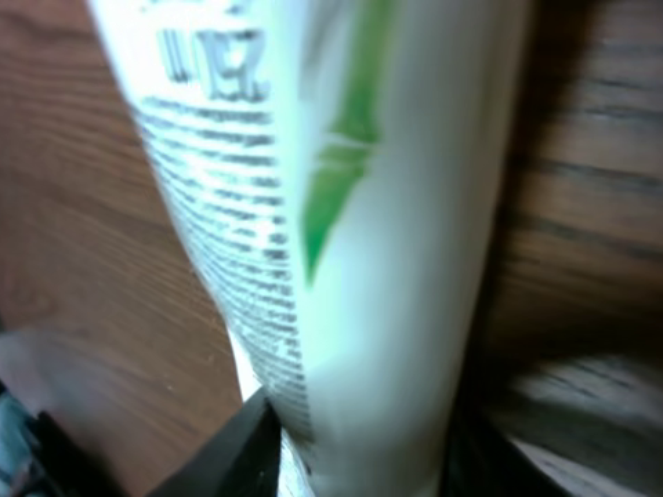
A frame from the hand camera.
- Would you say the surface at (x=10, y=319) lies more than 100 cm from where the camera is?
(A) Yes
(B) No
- B
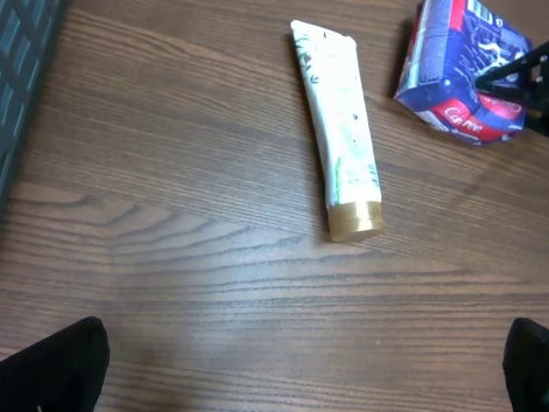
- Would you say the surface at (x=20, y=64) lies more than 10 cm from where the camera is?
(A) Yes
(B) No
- A
